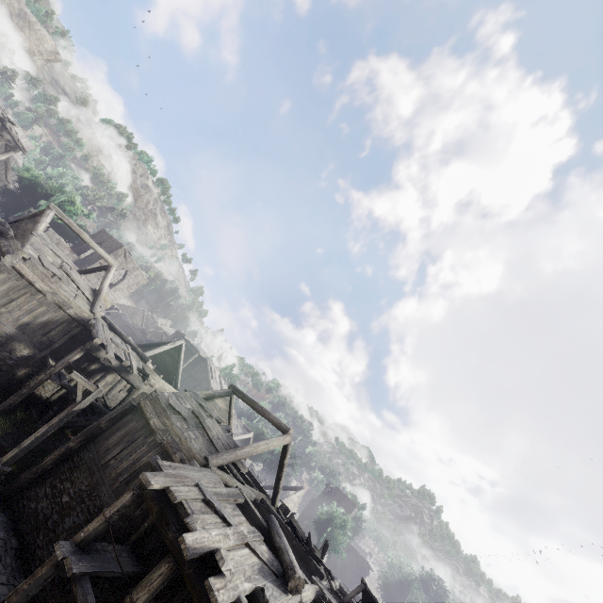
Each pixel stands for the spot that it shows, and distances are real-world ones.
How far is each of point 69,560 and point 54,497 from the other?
5191 millimetres

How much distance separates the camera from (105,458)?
1168 centimetres

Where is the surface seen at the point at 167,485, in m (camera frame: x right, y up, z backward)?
(-3.58, -4.91, -8.03)

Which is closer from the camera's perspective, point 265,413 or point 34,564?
point 34,564

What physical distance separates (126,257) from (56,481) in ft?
99.4

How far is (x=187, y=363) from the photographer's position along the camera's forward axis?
43.1m

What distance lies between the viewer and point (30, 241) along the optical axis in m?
16.1

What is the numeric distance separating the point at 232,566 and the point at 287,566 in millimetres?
2113

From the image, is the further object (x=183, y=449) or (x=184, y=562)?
(x=183, y=449)

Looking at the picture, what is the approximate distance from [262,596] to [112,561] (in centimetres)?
452

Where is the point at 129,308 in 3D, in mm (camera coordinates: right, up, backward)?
(-33149, -1362, -58125)

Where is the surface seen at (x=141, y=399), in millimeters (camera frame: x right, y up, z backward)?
(-7047, -4345, -13305)

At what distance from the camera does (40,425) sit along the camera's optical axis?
52.1ft

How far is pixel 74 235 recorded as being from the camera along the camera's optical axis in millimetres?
37125

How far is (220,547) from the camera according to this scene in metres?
7.20

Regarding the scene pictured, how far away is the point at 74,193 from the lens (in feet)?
121

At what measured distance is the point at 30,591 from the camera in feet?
24.3

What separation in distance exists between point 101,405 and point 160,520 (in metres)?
13.0

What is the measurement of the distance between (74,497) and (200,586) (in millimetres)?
7301

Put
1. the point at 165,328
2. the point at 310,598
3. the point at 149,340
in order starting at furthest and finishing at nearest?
the point at 165,328 > the point at 149,340 > the point at 310,598

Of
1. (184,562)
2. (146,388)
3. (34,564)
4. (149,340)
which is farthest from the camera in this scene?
(149,340)

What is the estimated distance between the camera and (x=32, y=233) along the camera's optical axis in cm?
1642

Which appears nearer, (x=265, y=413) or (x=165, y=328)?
(x=265, y=413)
